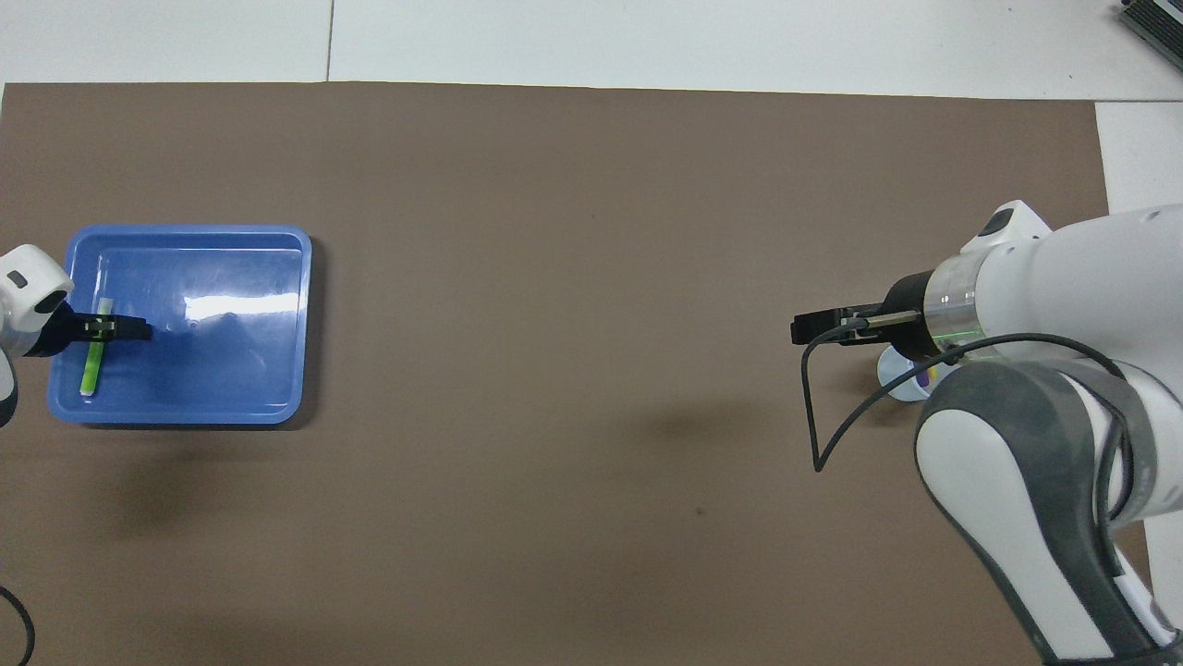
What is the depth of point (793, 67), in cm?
94.4
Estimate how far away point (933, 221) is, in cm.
91.7
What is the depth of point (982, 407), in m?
0.34
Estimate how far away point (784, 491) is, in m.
0.86
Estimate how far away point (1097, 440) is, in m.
0.32
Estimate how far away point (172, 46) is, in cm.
93.8
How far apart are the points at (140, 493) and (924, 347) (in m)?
0.95
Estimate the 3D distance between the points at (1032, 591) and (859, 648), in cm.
57.9
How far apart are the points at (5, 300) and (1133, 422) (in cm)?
94.7
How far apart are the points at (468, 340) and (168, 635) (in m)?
0.53
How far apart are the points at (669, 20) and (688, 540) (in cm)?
75.6
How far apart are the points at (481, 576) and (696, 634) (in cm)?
28.9
